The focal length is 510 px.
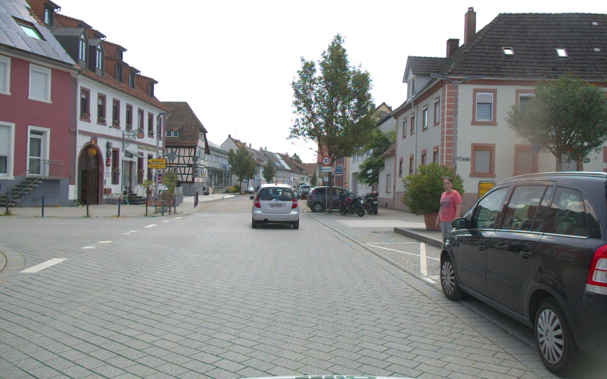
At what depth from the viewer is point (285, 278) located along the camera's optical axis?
27.7 ft

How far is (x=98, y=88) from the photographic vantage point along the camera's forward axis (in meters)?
33.8

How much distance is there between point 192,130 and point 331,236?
189ft

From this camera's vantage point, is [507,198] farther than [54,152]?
No

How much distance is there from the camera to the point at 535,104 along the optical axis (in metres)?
12.1

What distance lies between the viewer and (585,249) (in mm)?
3805

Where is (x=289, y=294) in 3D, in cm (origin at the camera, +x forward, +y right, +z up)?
(716, -27, -144)

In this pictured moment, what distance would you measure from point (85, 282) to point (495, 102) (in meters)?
24.0

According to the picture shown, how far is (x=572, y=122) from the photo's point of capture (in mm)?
11842

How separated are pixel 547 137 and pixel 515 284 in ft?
30.1

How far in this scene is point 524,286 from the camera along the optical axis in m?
4.78

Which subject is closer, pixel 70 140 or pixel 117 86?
pixel 70 140

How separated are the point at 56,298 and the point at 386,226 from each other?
14.2 m

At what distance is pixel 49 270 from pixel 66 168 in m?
23.4

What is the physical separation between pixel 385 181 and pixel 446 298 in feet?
121

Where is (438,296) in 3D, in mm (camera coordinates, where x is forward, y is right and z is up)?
(7003, 1777, -1437)

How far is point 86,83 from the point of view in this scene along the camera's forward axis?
32211 millimetres

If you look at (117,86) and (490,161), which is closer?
(490,161)

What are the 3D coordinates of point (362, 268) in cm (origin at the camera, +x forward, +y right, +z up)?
(951, 100, -146)

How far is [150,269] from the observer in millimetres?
9089

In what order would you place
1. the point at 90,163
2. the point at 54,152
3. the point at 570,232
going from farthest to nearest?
1. the point at 90,163
2. the point at 54,152
3. the point at 570,232

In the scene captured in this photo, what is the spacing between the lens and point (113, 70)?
126 feet

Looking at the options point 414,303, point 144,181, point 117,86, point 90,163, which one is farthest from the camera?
point 144,181
